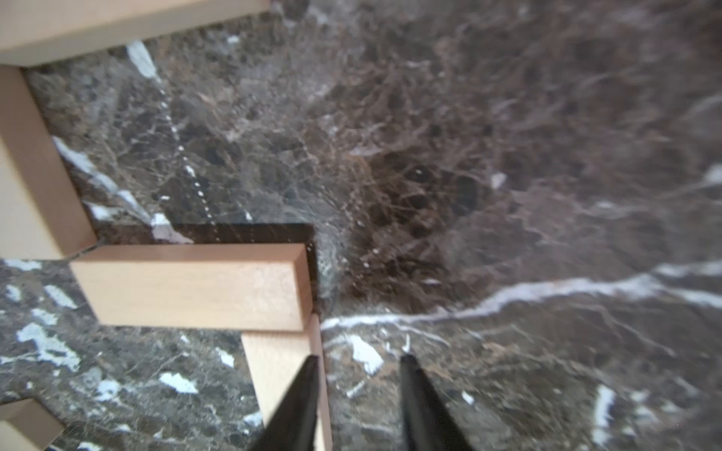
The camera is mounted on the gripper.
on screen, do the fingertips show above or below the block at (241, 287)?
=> Below.
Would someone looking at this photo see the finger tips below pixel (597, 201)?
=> Yes.
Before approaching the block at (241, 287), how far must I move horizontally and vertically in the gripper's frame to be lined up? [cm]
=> 4.3 centimetres to the left and 2.8 centimetres up.
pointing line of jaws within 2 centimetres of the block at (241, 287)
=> No.
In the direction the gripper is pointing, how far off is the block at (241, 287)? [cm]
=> 1.1 centimetres.
